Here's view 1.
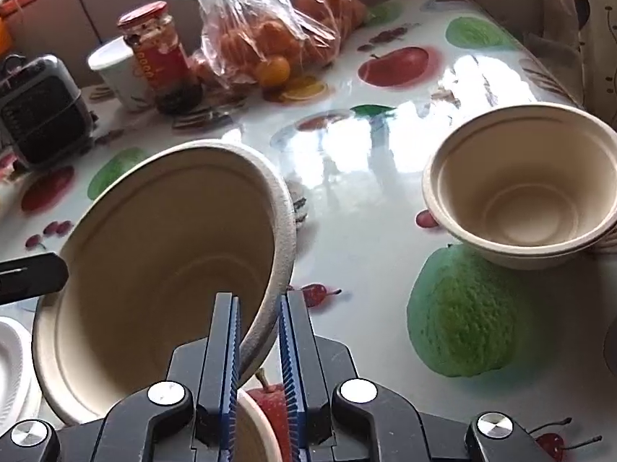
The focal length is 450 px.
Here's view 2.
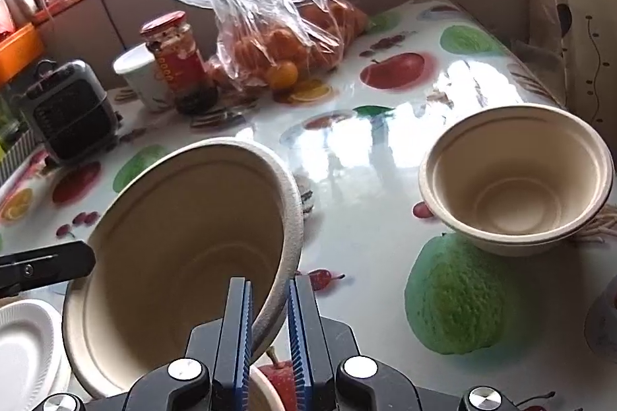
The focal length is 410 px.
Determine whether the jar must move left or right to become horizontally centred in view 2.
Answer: Right.
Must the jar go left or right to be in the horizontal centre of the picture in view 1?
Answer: Right.
